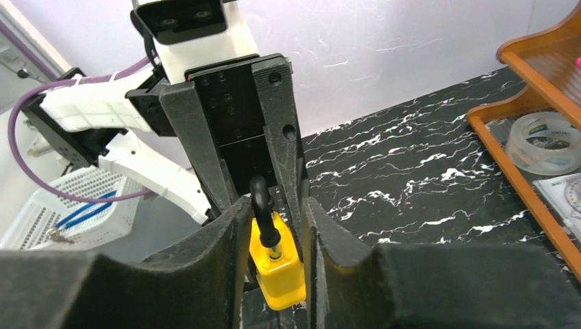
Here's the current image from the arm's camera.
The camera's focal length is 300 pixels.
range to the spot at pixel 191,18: 6.3 inches
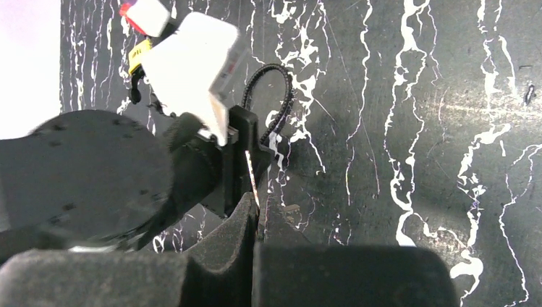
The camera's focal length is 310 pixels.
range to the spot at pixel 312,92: 12.3 inches
